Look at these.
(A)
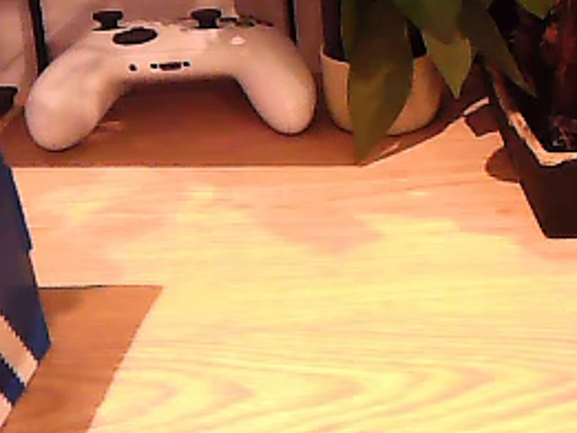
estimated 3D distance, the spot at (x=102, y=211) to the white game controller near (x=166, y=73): 4.1 inches.
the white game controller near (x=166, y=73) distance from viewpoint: 22.5 inches.
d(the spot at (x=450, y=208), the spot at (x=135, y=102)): 9.2 inches.
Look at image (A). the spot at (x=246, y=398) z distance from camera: 14.4 inches.
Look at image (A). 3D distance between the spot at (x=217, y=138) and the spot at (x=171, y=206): 3.1 inches.
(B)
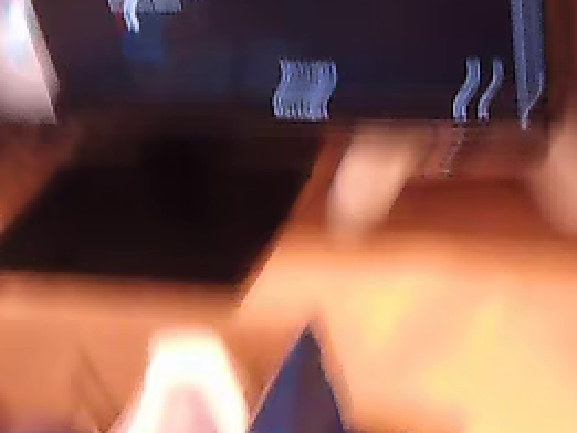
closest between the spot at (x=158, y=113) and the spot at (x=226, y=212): The spot at (x=158, y=113).
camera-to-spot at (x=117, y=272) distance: 22.8 inches.
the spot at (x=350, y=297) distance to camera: 20.5 inches.
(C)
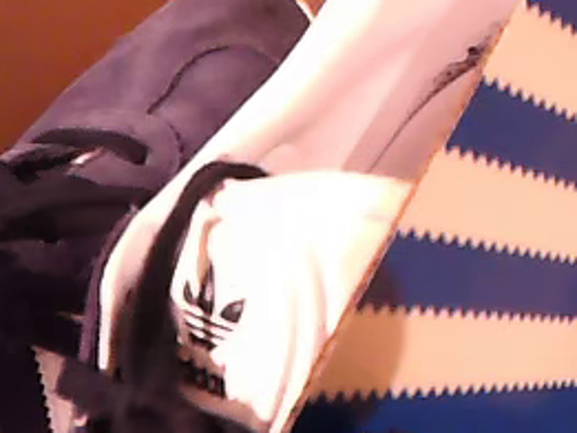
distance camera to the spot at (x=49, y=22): 11.7 inches.
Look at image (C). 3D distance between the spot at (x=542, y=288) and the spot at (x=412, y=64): 2.2 inches.
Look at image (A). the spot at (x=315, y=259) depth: 17.6 inches.
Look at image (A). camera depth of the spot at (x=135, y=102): 24.5 inches.
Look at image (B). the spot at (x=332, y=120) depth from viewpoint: 17.7 inches.
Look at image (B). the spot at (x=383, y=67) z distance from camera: 16.7 inches.
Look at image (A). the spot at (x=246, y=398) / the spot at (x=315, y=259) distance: 3.8 inches.
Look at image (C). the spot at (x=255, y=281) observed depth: 6.0 inches.
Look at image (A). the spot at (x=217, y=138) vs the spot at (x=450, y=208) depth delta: 3.6 inches.
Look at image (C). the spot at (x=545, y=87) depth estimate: 5.8 inches.
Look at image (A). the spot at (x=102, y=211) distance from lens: 19.9 inches.
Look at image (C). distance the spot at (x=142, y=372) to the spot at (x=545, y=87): 2.9 inches.
